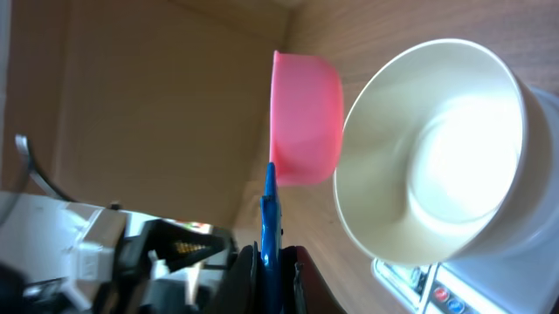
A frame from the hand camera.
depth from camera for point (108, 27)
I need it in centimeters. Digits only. 78
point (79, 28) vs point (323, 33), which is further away point (79, 28)
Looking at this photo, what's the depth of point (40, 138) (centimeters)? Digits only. 80
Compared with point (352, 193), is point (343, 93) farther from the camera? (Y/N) Y
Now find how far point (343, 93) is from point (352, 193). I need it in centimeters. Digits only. 27
